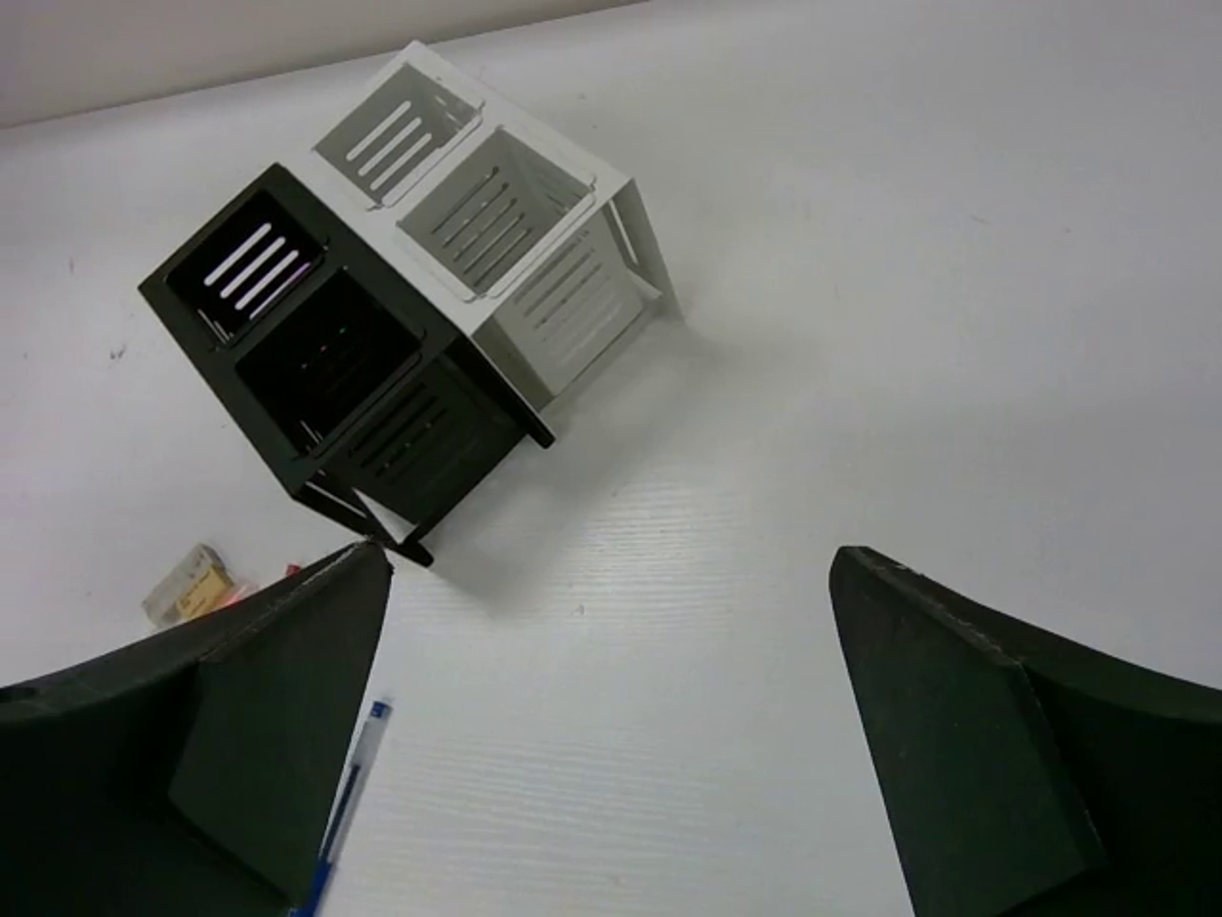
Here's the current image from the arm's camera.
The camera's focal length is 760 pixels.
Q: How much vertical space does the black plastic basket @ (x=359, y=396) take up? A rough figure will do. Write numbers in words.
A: One hundred thirty millimetres.
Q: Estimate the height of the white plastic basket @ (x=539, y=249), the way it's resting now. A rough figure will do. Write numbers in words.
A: One hundred thirty millimetres.
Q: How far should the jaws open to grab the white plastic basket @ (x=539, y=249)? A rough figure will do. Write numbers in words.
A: One hundred three millimetres.
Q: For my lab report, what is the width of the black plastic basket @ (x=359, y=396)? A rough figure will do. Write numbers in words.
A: One hundred four millimetres.
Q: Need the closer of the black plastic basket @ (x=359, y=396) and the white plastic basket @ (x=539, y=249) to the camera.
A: The white plastic basket.
